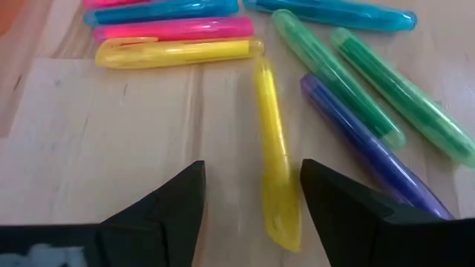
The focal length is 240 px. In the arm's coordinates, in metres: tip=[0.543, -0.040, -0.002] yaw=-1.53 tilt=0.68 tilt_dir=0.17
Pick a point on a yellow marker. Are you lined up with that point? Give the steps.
Yellow marker: at (280, 190)
Going straight down, the gripper lands at: (259, 173)
Offset right in the image ≈ 0.009 m
Offset up in the image ≈ -0.008 m
Image right, in the arm's axes = (cos(yaw), sin(yaw)) = (cos(-1.53), sin(-1.53)) = (0.041, -0.999)
Image up, in the arm's axes = (-sin(yaw), cos(yaw)) = (0.999, 0.041)
Move = offset right × image right + offset up × image up = 0.009 × (0.041, -0.999) + (-0.008) × (0.999, 0.041) = (-0.008, -0.009) m
Goal = tip + move = (0.543, -0.040) + (-0.008, -0.009) = (0.535, -0.049) m
Length of the move = √((-0.008)² + (-0.009)²) = 0.012 m
Lined up (within 0.02 m)? 0.012 < 0.02, so yes
